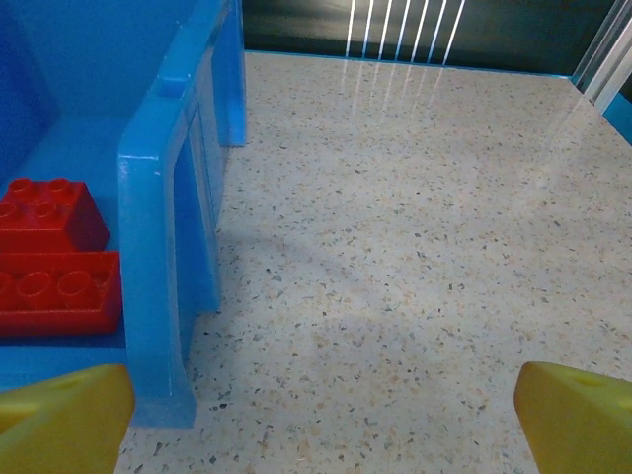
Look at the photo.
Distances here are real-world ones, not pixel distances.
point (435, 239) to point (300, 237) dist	8.2 cm
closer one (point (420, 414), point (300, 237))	point (420, 414)
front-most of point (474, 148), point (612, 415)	point (612, 415)
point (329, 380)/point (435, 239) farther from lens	point (435, 239)
